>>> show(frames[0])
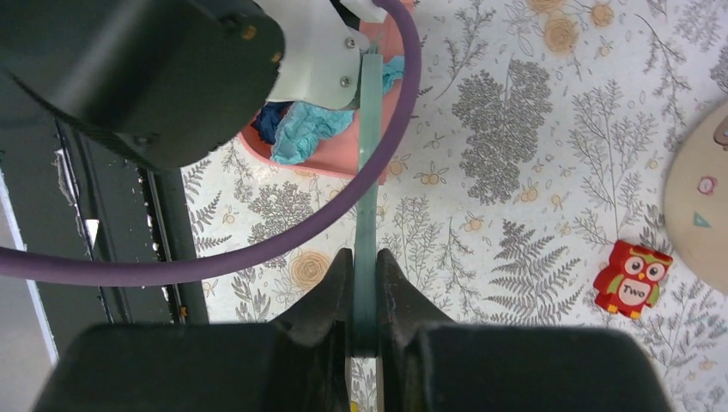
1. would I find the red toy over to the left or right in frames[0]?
right
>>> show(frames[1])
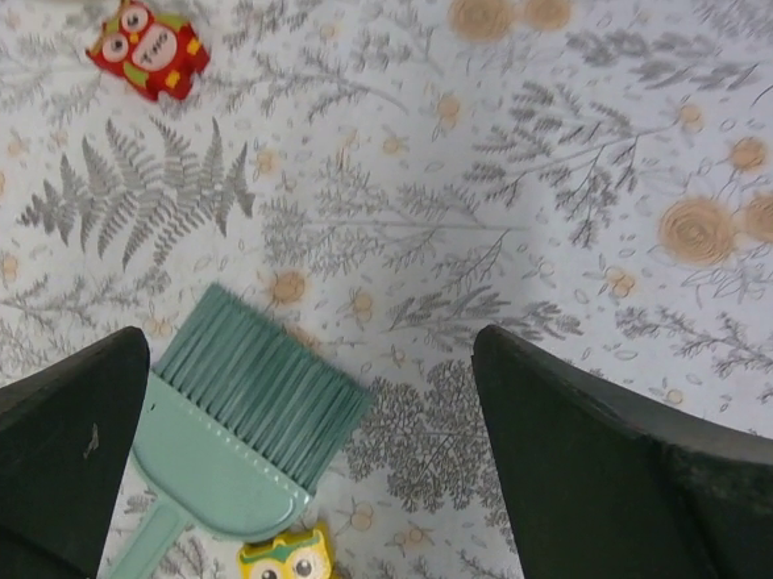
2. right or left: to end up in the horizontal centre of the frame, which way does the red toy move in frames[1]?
right
